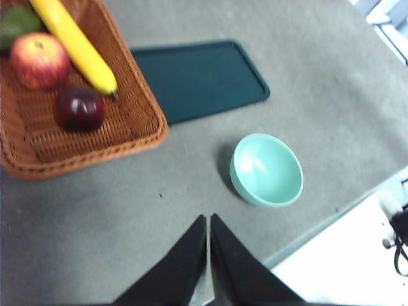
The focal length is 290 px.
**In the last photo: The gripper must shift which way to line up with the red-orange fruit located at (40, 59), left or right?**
left

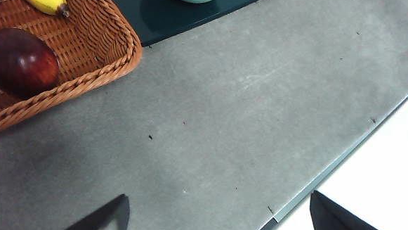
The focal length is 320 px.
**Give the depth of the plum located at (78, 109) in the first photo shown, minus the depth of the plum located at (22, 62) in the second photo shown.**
0.075 metres

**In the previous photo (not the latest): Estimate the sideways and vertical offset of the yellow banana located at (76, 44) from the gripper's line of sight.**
left by 0.193 metres, up by 0.072 metres

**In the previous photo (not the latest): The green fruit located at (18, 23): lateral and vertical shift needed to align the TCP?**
left by 0.257 metres, up by 0.099 metres

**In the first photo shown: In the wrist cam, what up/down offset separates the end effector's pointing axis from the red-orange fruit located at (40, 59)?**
up by 0.055 metres

